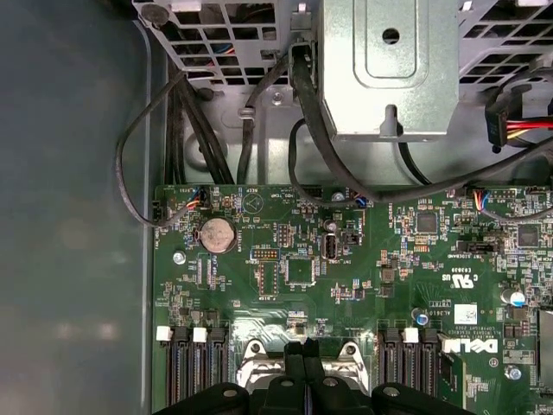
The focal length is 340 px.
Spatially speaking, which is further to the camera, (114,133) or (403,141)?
(114,133)

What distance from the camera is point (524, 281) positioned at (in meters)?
0.196

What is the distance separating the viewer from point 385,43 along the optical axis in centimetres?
12.1

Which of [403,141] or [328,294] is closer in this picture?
[403,141]

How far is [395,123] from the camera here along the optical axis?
0.123m

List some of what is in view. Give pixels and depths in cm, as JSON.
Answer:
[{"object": "metal drive cage", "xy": [389, 70], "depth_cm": 12.1}]

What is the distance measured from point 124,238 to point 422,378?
182 millimetres

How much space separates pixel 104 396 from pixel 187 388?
0.053 meters

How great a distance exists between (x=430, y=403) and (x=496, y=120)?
0.435 feet

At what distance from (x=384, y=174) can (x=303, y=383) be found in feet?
0.478

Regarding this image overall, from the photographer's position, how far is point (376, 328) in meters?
0.199

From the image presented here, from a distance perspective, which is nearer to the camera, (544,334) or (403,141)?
(403,141)

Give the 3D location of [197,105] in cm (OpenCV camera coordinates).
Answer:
(-4.8, -6.7, 21.3)

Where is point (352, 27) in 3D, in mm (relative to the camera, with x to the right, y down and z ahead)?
(28, -67, 122)

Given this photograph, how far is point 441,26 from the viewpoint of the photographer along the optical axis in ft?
0.398

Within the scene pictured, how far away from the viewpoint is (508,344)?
0.195 metres

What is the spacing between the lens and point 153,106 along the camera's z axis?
0.185m

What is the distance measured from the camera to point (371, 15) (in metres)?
0.122
